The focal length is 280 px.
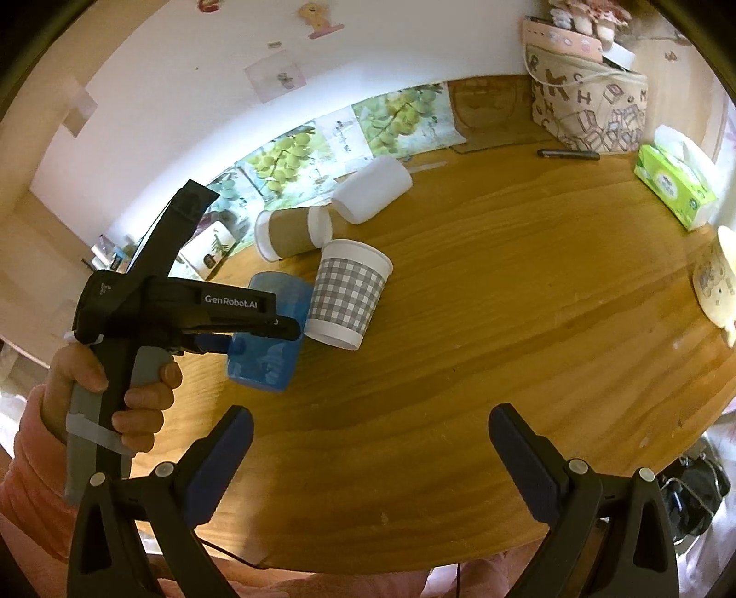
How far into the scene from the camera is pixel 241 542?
0.212 meters

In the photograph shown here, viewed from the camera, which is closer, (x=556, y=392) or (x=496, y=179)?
(x=556, y=392)

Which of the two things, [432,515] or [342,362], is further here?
[342,362]

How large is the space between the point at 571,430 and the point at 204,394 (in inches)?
15.70

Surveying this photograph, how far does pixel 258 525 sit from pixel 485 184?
477mm

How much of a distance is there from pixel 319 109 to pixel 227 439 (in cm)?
44.4

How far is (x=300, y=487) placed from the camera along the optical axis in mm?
226

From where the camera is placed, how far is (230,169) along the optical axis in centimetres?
38.3

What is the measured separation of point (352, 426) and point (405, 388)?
0.189ft

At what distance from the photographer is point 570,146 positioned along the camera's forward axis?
30.2cm

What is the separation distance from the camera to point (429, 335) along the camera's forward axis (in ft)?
0.837

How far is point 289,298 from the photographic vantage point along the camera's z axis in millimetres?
240

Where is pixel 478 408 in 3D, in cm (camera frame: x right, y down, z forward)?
(8.6, 6.8, 21.3)

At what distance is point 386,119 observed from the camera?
1.204ft

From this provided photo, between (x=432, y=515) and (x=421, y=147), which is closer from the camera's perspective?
(x=432, y=515)

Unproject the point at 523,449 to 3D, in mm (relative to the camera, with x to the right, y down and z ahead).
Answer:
(51, 42, 81)

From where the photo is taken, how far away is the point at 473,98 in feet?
1.104
